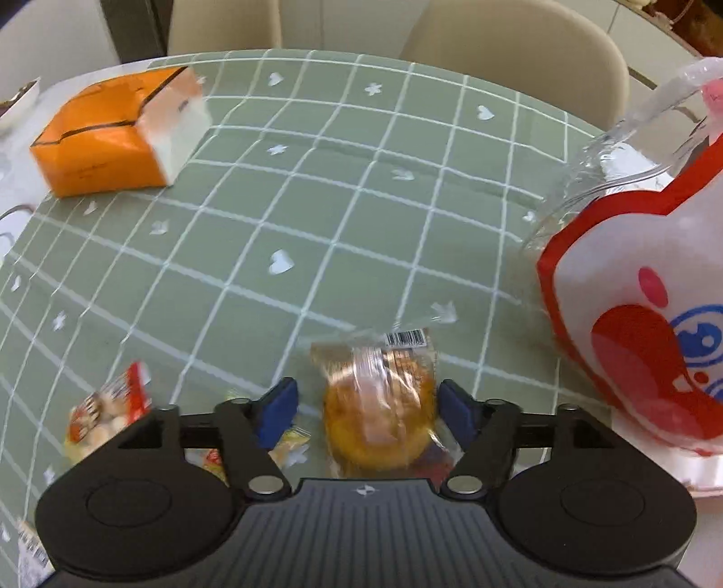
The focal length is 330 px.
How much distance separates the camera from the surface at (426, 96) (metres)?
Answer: 0.250 m.
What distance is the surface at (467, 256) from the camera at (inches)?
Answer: 7.8 in, roughly.
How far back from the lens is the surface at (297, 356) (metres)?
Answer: 0.171 m, roughly.
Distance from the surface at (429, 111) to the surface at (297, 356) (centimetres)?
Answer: Best guess: 22.4 cm.
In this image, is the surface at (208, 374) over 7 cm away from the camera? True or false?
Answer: True
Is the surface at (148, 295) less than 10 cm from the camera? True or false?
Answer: False
